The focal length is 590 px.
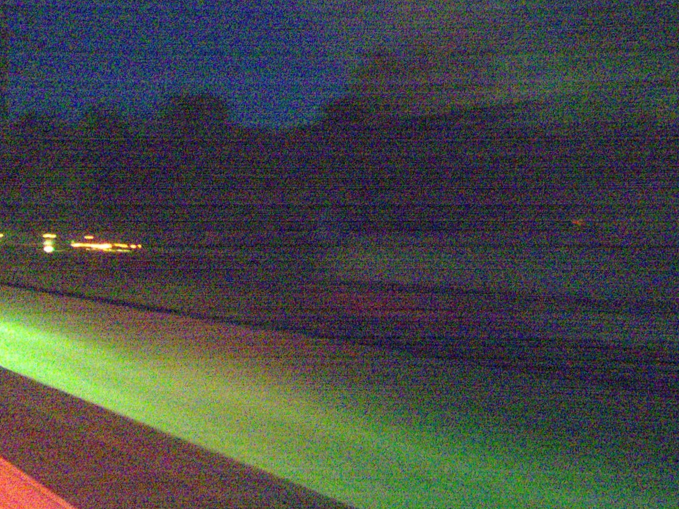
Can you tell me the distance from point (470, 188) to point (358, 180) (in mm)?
8154

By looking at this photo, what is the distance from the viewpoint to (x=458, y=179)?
2853cm

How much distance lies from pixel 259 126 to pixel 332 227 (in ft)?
75.5

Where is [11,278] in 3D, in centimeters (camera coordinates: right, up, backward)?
(-419, -29, -755)

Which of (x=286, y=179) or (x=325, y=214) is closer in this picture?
(x=325, y=214)

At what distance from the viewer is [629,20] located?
10.8 ft

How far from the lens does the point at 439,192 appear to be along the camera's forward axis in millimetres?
28472

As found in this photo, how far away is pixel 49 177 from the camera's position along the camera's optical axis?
53.4 metres

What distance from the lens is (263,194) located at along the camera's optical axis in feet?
130

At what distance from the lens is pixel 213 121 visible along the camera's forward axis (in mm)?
50225

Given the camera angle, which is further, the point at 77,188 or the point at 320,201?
the point at 77,188

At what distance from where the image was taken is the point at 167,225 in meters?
44.5

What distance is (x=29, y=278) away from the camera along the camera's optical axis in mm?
7918

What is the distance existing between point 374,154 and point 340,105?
10.9 metres

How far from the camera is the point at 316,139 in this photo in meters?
40.9

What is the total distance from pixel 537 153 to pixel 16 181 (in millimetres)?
62851

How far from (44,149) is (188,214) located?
32.8m

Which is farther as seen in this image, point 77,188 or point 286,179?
point 77,188

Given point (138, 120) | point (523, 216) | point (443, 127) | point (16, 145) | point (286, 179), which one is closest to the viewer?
point (523, 216)

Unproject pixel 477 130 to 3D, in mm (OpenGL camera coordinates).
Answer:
(7503, 6534, -31593)

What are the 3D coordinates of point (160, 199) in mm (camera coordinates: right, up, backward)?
(-15415, 4671, -50432)

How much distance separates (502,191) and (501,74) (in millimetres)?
23205

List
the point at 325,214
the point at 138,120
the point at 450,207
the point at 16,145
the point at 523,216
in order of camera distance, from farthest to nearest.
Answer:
the point at 16,145
the point at 138,120
the point at 325,214
the point at 450,207
the point at 523,216
